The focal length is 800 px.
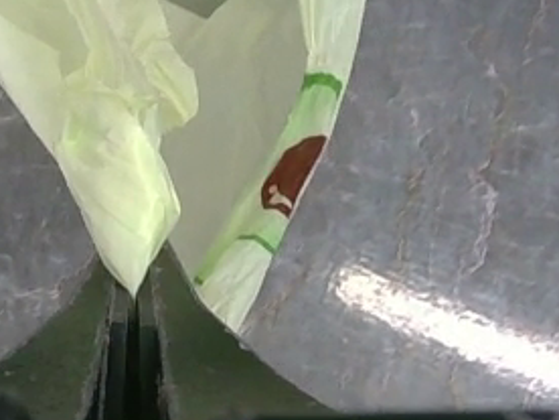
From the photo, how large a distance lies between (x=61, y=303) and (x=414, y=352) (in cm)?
14.1

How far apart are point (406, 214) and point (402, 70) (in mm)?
62

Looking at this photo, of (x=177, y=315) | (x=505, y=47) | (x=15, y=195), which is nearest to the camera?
(x=177, y=315)

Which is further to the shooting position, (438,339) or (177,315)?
(438,339)

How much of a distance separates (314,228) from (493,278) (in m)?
0.07

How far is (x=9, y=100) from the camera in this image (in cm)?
33.2

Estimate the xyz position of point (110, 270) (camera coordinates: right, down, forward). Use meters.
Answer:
(-0.027, 0.010, 0.124)

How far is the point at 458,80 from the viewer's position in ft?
1.14

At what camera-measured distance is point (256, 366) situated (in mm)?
92

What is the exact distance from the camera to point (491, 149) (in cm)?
34.3

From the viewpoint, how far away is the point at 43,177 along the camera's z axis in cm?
32.7

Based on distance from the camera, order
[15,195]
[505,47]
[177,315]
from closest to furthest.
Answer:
[177,315] → [15,195] → [505,47]

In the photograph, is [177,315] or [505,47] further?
[505,47]

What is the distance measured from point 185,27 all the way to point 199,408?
27.7 cm

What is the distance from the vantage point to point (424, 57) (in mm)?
349

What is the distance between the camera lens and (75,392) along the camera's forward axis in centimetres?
7.8

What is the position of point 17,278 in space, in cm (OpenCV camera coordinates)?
(-10.8, 2.9, 31.9)

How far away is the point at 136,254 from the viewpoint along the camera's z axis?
0.13m

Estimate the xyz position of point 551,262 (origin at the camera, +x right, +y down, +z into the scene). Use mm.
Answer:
(105, 20, 336)

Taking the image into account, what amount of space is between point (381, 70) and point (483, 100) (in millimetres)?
43

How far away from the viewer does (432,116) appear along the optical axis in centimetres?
34.4
